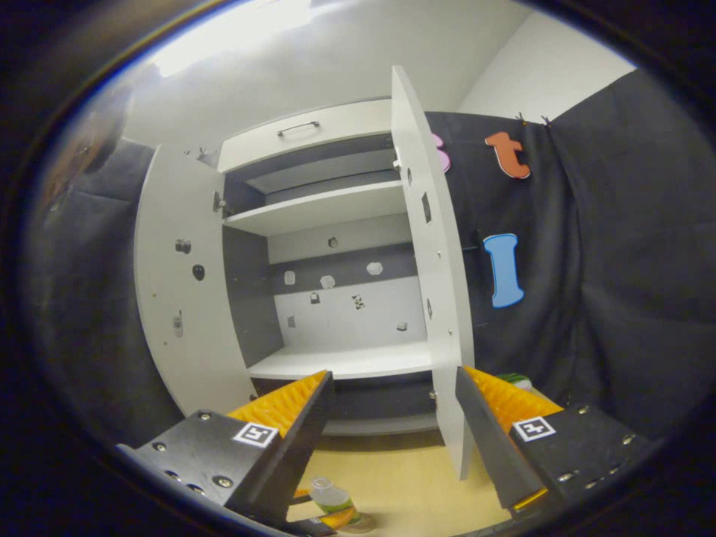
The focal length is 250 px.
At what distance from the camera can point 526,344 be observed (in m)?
0.781

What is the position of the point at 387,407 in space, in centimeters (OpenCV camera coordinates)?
(7.8, 49.4, 63.2)

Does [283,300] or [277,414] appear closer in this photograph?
[277,414]

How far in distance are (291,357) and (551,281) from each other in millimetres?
1023

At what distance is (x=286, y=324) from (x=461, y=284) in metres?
0.701

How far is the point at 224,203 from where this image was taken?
1.738ft

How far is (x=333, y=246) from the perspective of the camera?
0.767 m

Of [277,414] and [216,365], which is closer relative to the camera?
[277,414]

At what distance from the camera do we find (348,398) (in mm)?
710

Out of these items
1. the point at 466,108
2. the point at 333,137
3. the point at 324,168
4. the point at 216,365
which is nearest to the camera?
the point at 216,365

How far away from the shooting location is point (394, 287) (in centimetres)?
73.8

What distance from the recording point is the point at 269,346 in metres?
0.679

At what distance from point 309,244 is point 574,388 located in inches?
56.94

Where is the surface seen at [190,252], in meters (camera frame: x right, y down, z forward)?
(-0.351, -0.039, 0.411)

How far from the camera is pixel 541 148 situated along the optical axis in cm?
74.1

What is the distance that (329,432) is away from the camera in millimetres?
552

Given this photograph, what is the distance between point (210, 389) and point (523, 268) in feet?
3.571

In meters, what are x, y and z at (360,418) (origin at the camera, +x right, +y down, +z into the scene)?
(-0.009, 0.517, 0.603)

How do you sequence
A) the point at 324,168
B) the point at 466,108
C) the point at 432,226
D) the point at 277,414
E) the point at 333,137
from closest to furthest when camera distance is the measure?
1. the point at 277,414
2. the point at 432,226
3. the point at 333,137
4. the point at 324,168
5. the point at 466,108

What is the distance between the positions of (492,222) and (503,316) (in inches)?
16.67

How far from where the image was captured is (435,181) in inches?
8.85

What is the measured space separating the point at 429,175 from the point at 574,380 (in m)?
1.307

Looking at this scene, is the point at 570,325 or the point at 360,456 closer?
the point at 360,456
